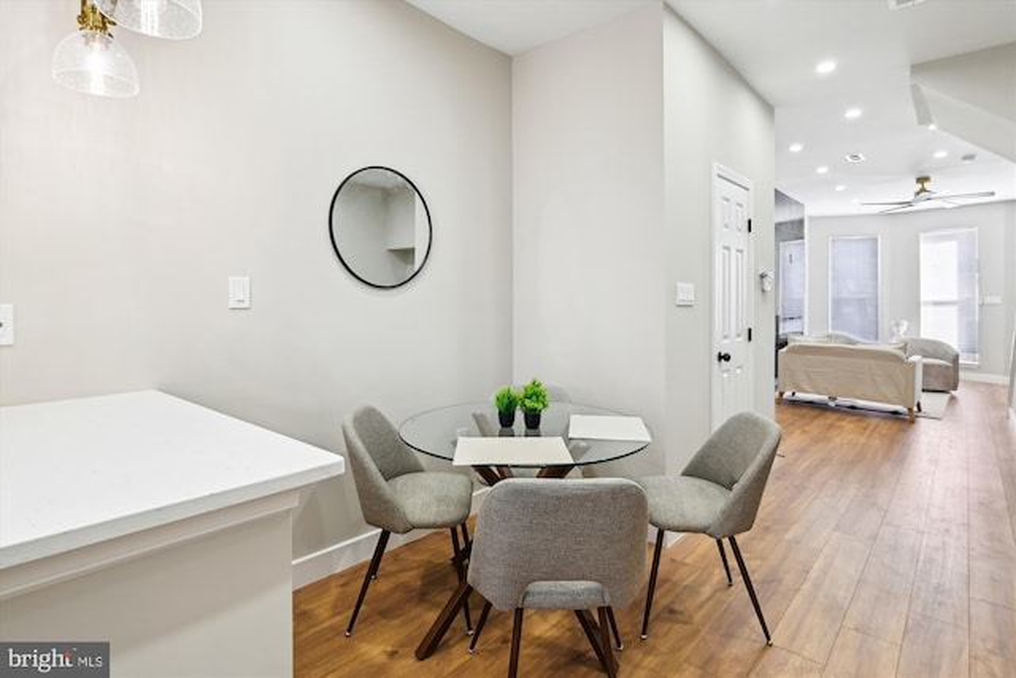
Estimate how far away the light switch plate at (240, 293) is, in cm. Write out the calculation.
Edge pixels: (239, 276), (239, 309)
Actual size ≈ 13.5 cm
Apparent size = 309 - 276 = 33 px
Focal length ≈ 510 px
Depth = focal length × actual size / apparent size = 510 × 13.5 / 33 = 208.6 cm
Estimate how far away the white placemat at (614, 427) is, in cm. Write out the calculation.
Edge pixels: (567, 427), (650, 432)
Actual size ≈ 34.7 cm
Apparent size = √((650 - 567)² + (432 - 427)²) = 83 px
Depth = focal length × actual size / apparent size = 510 × 34.7 / 83 = 213.2 cm
